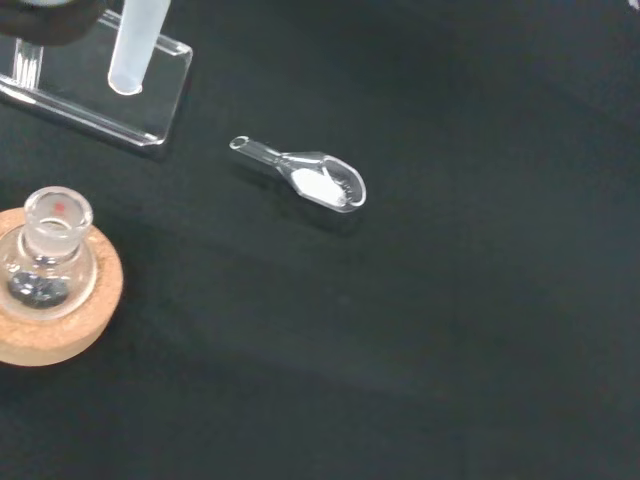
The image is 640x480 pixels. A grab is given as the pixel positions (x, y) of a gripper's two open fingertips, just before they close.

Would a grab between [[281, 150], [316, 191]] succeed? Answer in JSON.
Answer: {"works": false, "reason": "slips"}

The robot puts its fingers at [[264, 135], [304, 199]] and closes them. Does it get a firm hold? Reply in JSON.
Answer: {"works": false, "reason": "slips"}

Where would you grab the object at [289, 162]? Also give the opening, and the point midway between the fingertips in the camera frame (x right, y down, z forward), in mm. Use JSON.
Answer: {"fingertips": [[291, 195], [307, 149]], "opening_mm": 48, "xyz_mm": [-17, -52, 453]}

